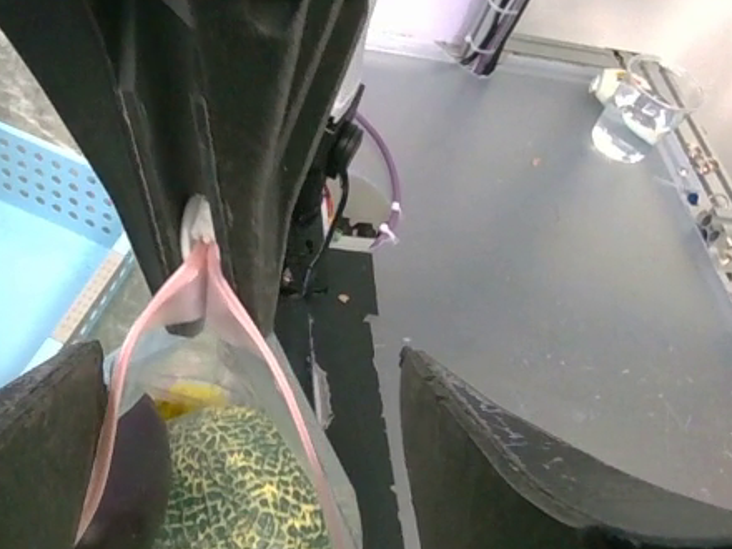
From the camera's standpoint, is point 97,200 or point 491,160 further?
point 491,160

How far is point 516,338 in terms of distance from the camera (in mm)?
643

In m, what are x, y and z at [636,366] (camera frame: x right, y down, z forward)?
(0.237, 0.082, 0.667)

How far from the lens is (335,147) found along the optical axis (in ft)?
1.81

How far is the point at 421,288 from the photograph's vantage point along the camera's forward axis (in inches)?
25.25

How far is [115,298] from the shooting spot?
0.54 m

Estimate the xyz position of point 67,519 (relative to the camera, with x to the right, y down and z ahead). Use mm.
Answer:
(-50, 41, 114)

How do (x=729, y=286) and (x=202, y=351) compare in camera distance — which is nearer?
(x=202, y=351)

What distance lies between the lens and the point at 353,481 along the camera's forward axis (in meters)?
0.51

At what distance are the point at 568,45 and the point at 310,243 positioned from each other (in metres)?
0.54

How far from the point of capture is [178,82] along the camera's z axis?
13.2cm

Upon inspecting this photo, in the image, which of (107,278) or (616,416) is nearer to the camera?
(107,278)

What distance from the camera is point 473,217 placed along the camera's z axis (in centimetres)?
71.8

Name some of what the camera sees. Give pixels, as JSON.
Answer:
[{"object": "yellow banana", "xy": [188, 398]}, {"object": "purple eggplant", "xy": [127, 489]}]

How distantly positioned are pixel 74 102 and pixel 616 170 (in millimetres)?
800

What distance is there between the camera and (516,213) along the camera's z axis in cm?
74.2

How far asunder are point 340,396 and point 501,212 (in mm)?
286

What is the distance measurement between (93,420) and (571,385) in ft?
1.81
